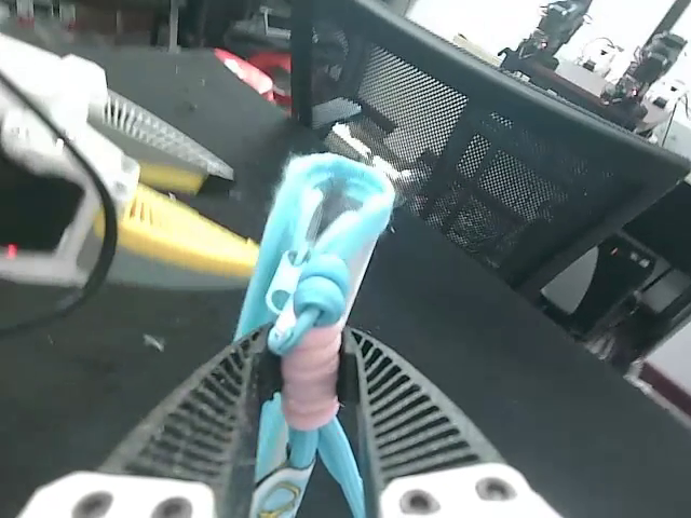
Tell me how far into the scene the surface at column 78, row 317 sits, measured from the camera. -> 34.8 cm
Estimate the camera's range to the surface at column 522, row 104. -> 48.7 cm
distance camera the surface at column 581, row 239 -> 54.3 cm
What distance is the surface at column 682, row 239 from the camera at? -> 121.9 cm
